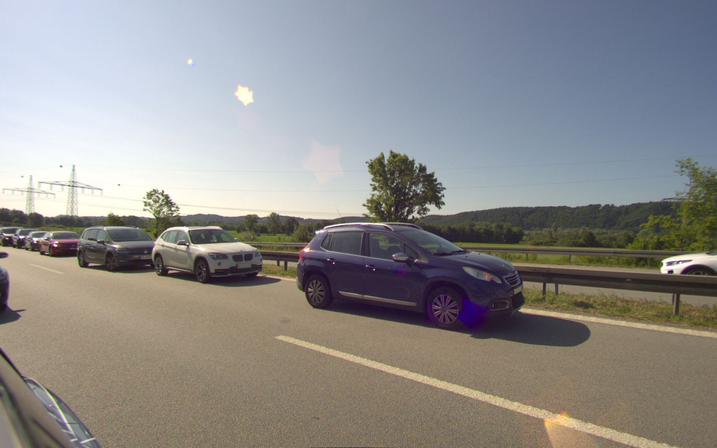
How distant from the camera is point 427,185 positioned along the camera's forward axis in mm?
30436

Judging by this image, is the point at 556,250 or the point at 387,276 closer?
the point at 387,276

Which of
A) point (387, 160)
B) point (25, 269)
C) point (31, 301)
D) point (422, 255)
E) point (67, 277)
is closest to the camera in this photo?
point (422, 255)

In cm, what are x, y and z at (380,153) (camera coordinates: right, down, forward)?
(229, -552, 3064)

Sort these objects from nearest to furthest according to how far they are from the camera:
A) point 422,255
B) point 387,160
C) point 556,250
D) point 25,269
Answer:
point 422,255
point 25,269
point 556,250
point 387,160

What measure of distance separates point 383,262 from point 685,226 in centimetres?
2179

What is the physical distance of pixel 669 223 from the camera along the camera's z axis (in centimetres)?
1985

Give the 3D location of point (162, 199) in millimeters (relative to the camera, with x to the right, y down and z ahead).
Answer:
(-32926, -3934, 64368)

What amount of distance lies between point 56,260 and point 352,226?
2059cm

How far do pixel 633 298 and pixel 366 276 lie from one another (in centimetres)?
619

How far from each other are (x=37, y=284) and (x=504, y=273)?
1233 cm

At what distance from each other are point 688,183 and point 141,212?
6732cm

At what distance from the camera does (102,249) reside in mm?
13878

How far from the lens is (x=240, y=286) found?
972 centimetres

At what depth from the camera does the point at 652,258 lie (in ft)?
60.1

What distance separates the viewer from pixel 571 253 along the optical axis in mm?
18299

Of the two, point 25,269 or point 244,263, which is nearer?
point 244,263

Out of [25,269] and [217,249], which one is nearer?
[217,249]

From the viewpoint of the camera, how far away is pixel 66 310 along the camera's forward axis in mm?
6940

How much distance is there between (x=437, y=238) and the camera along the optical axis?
23.2 ft

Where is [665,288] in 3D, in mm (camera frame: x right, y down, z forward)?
(4898, 1003, 5835)

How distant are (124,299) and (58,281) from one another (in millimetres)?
4935

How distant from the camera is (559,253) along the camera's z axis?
18.6m
